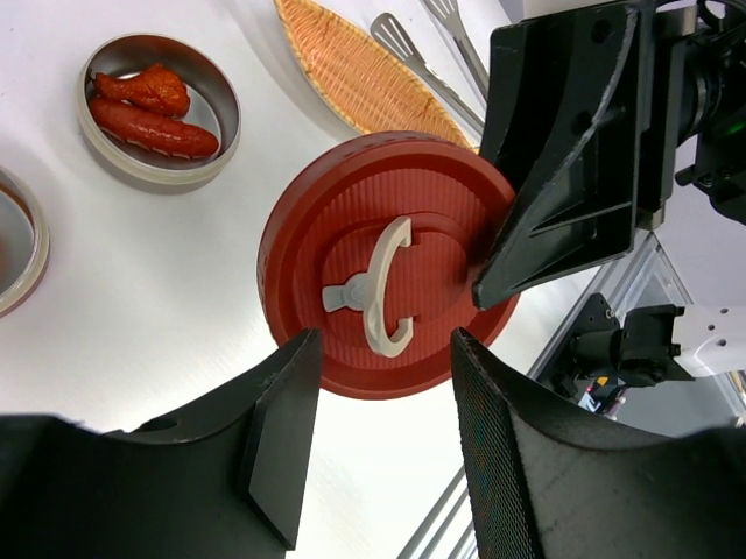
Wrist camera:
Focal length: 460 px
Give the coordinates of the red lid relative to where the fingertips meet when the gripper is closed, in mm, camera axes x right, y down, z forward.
-2, -57, 21
